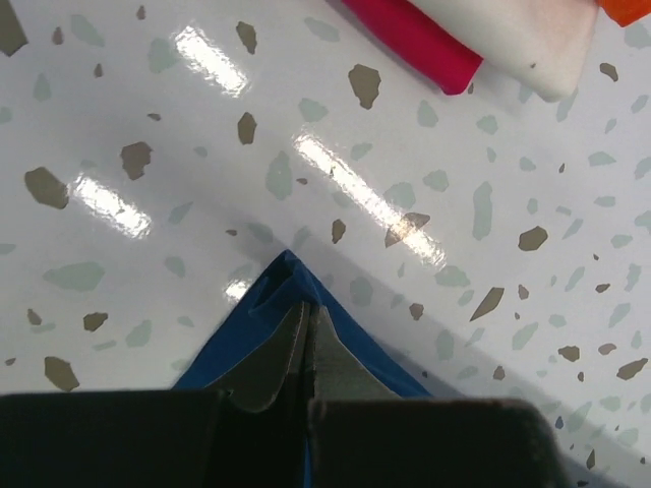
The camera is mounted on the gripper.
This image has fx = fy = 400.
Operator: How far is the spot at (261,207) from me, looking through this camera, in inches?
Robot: 7.5 inches
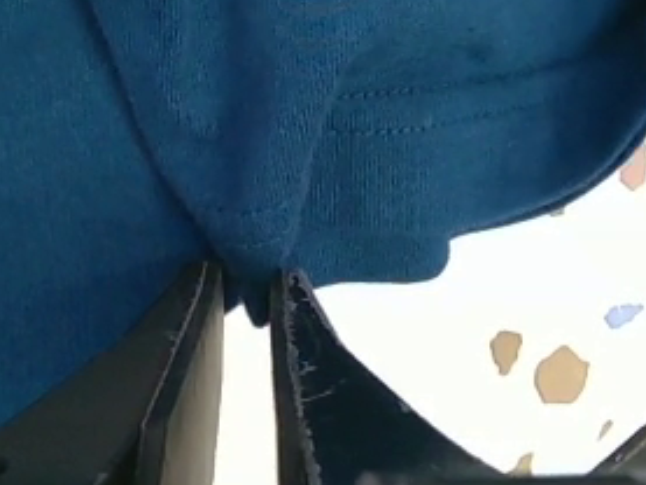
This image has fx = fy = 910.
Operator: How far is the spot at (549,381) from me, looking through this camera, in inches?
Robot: 8.5 inches
